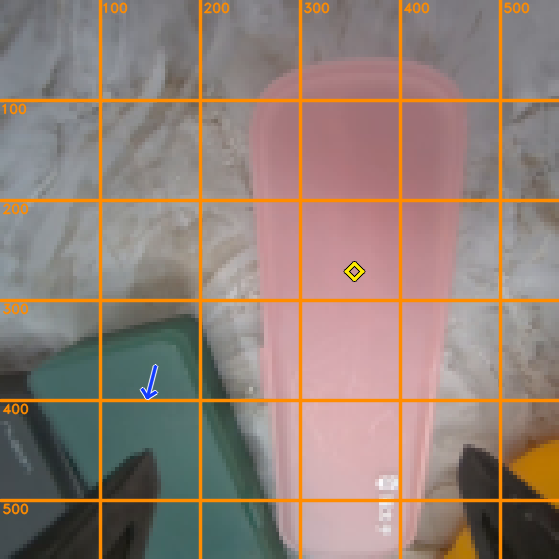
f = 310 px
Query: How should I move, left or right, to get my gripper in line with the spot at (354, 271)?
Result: I'm going with right.
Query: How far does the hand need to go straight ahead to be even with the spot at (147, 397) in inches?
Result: 1.4 inches in the pointing direction.
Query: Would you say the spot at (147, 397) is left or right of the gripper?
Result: Pretty sure it's left.
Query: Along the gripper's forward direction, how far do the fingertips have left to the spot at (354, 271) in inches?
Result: Still 2.0 inches.
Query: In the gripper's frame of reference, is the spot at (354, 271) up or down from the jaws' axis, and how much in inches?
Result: About 1.5 inches up.
